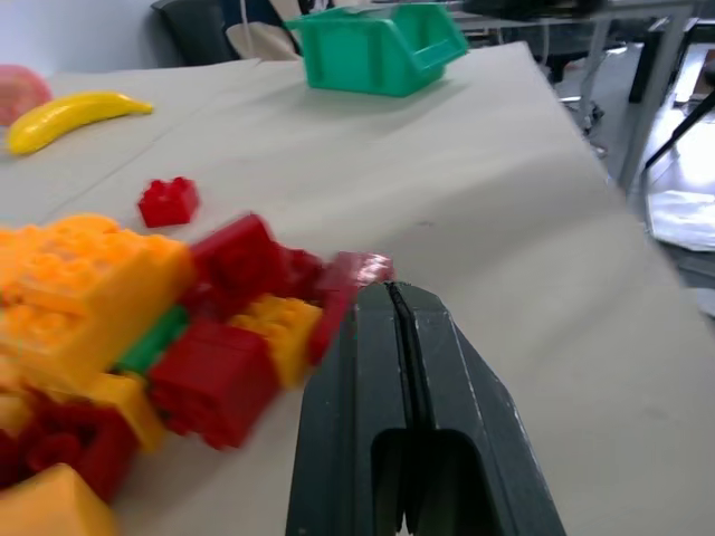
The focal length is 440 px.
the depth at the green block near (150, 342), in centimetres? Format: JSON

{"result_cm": 16.7}

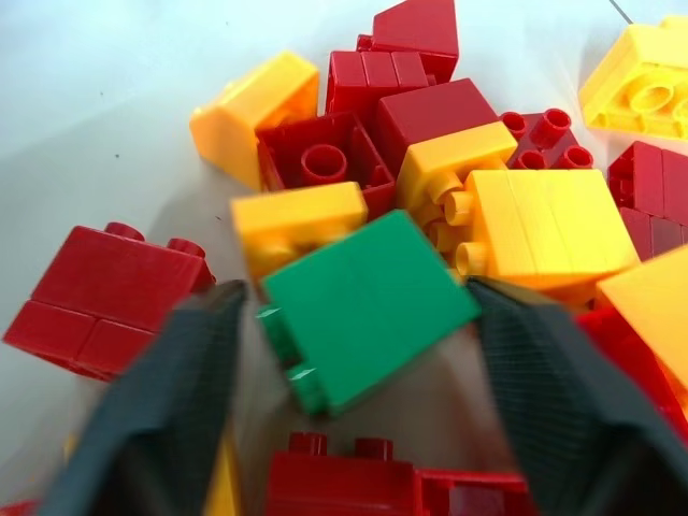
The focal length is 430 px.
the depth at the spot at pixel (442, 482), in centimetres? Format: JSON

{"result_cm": 8.1}

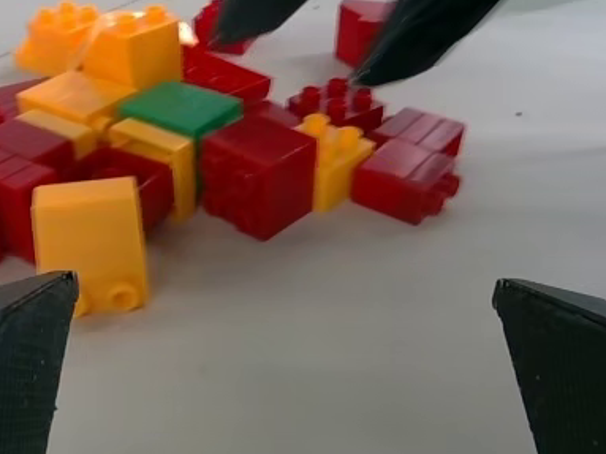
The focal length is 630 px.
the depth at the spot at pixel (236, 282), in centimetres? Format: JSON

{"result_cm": 21.4}

